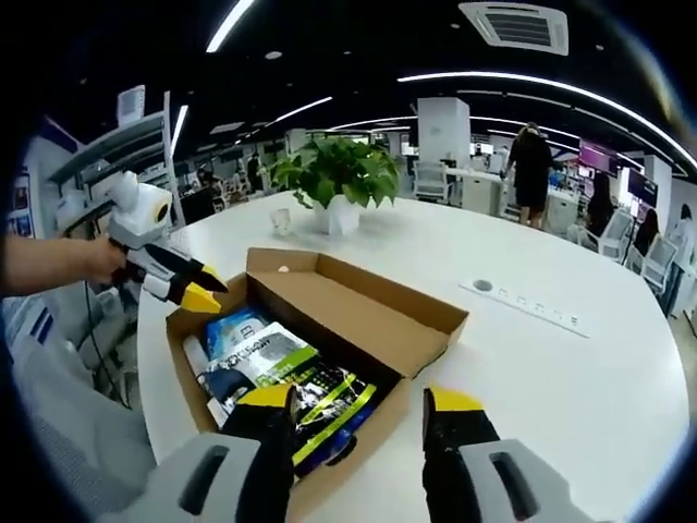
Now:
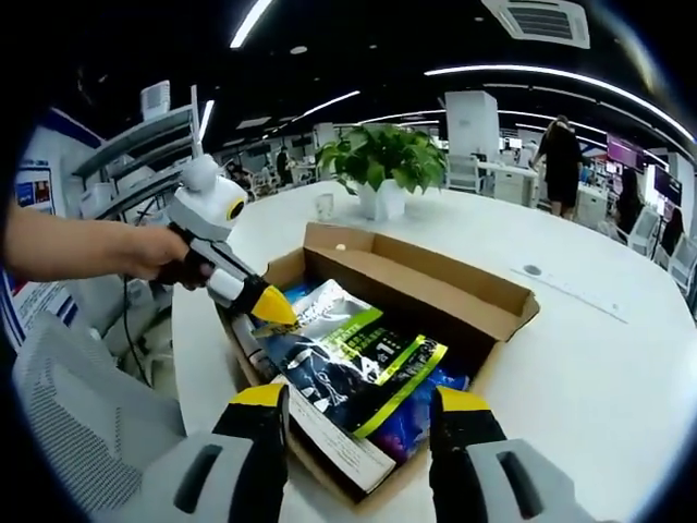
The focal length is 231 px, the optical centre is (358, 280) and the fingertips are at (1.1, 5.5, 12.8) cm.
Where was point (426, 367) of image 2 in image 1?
[351, 408]
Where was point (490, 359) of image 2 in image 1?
[389, 399]
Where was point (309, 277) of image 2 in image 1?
[253, 301]
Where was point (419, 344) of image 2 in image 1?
[348, 385]
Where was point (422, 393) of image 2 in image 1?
[343, 432]
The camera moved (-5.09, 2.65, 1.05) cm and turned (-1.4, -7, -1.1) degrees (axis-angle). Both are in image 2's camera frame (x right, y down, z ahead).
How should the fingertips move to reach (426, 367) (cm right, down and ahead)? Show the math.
Same point in image 1: (351, 408)
Lens distortion: too large to triangulate
Estimated depth: about 16.4 cm
Right of the camera: about 5.3 cm
Down from the camera: about 6.8 cm
From the fingertips = (right, down, depth) - fingertips = (5.3, 6.8, 16.4) - (1.1, 5.5, 12.8) = (4.2, 1.3, 3.6) cm
Is that point where the fingertips would close? no
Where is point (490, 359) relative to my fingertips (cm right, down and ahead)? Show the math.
Same point in image 1: (389, 399)
Lens distortion: too large to triangulate
Estimated depth: about 13.6 cm
Right of the camera: about 9.3 cm
Down from the camera: about 5.5 cm
From the fingertips = (right, down, depth) - fingertips = (9.3, 5.5, 13.6) - (1.1, 5.5, 12.8) = (8.2, 0.0, 0.8) cm
Is that point where the fingertips would close? no
